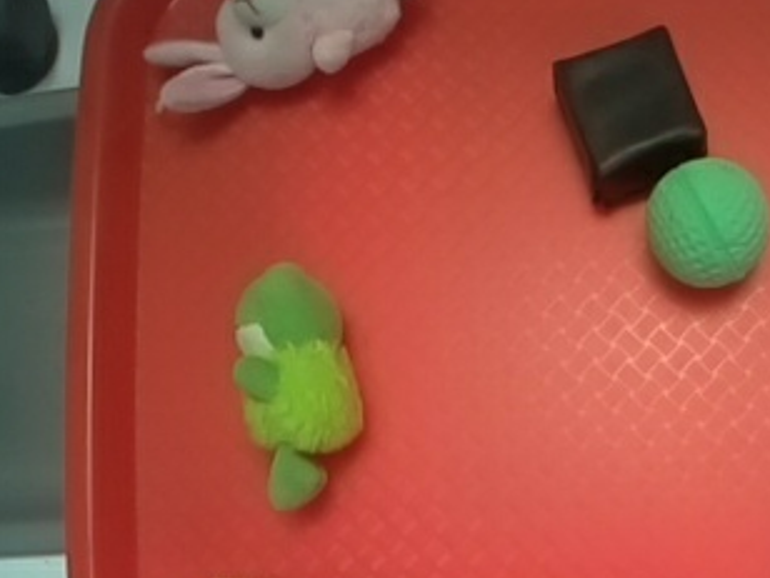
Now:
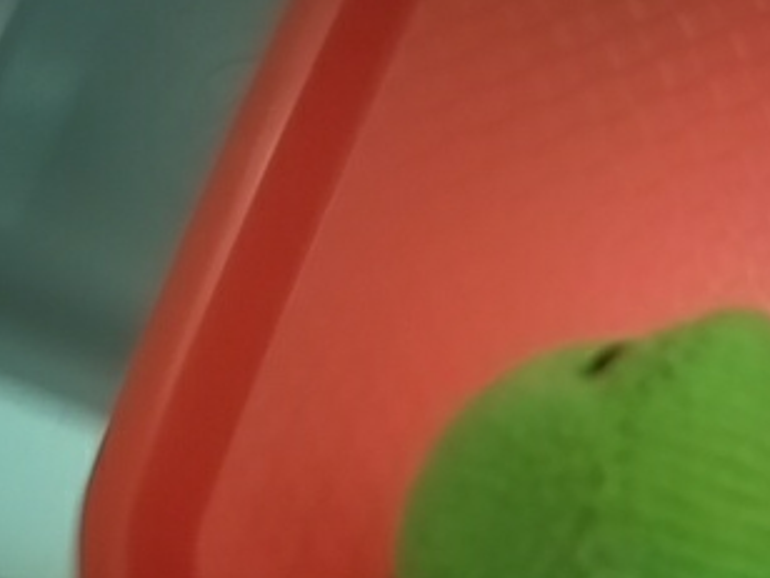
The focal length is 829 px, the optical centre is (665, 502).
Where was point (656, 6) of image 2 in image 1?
[259, 195]
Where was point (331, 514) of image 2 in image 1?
[202, 545]
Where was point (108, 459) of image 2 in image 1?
[72, 563]
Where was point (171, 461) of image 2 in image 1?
[105, 551]
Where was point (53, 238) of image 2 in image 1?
out of view
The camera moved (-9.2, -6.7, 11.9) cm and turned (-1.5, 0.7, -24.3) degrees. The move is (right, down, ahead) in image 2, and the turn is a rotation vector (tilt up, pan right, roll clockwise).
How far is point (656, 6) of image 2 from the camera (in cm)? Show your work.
Match in image 1: (259, 195)
Lens distortion: too large to triangulate
Estimated depth ~ 18.0 cm
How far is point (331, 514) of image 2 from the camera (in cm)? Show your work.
Match in image 1: (202, 545)
Lens distortion: too large to triangulate
Estimated depth ~ 17.7 cm
